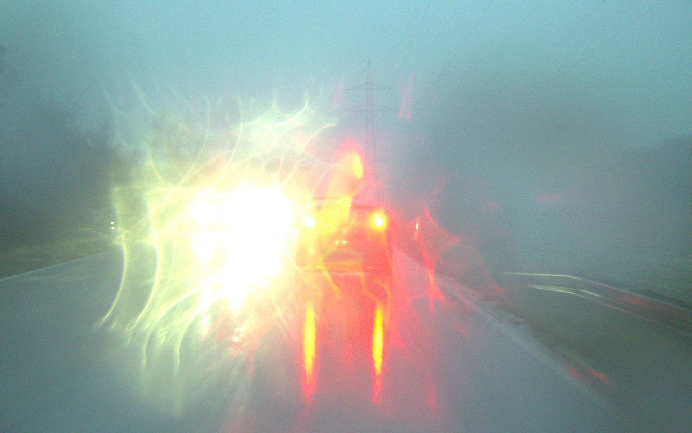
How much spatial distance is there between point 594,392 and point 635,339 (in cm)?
218

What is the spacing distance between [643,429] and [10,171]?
33.3 m

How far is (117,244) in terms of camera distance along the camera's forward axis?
1504 inches

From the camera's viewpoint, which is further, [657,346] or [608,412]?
[657,346]

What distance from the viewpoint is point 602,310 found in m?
13.5

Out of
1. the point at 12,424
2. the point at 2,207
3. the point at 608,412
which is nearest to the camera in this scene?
the point at 12,424

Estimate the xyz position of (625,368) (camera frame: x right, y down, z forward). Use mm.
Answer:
(2432, 1343, 10665)

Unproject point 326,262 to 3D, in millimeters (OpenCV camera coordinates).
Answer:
(-279, 805, 20006)

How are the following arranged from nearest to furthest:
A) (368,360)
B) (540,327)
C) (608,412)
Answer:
(608,412) < (540,327) < (368,360)

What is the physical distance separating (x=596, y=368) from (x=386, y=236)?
9297 millimetres

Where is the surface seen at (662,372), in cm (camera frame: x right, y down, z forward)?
(254, 127, 983)

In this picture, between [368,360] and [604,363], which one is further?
[368,360]

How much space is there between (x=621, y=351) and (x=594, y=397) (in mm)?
1841

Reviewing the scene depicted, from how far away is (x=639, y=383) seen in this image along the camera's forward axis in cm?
988

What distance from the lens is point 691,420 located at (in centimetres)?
827

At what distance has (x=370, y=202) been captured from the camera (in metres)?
20.1

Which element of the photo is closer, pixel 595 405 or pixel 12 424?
pixel 12 424

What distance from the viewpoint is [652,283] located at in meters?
12.5

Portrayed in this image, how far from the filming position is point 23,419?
835 cm

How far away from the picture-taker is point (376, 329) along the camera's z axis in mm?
19963

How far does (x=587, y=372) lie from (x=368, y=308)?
925cm

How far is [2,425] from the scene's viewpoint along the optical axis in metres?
8.27

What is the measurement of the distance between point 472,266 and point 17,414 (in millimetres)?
15650
